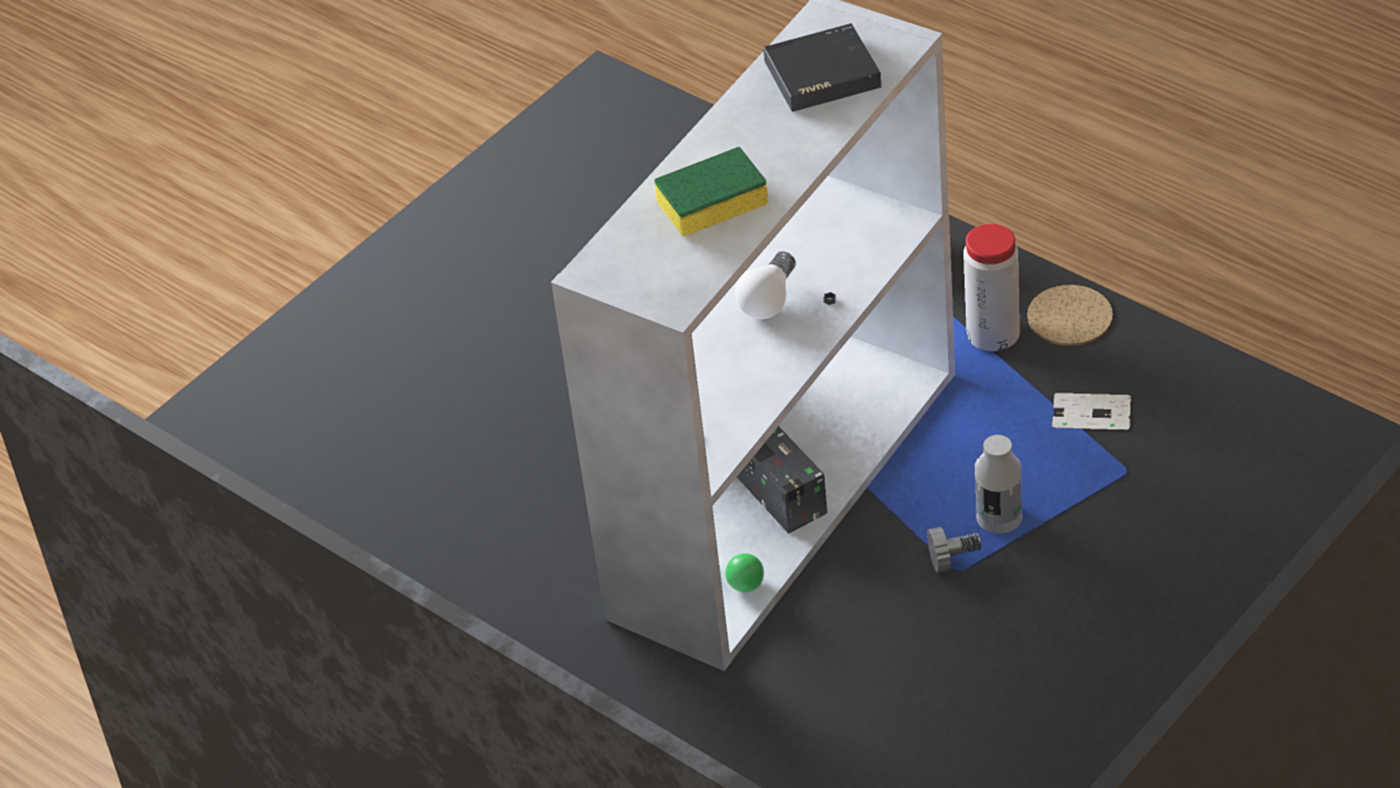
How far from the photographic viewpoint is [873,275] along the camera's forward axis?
3468 mm

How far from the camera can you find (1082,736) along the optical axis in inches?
131.17

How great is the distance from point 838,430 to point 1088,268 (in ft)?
3.86

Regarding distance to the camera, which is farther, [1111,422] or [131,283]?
[131,283]

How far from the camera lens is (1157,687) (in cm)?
336.9

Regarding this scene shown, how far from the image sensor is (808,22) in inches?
133.63

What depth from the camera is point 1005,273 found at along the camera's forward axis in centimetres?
364.8

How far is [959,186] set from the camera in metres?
4.88

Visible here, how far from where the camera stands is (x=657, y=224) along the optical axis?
3190 mm

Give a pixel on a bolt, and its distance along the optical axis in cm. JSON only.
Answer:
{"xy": [949, 547], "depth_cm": 348.7}

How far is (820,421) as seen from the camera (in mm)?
3662

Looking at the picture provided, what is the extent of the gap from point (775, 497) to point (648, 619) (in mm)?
204

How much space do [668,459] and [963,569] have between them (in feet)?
1.44

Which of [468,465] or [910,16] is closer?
[468,465]

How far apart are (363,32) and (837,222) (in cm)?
191.1

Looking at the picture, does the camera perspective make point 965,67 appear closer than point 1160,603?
No

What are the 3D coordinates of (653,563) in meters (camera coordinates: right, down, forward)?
(-0.049, 0.177, 3.371)

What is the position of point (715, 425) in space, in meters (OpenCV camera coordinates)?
(0.016, 0.033, 3.329)

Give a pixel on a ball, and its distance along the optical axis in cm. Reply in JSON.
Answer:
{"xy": [744, 572], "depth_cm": 345.9}
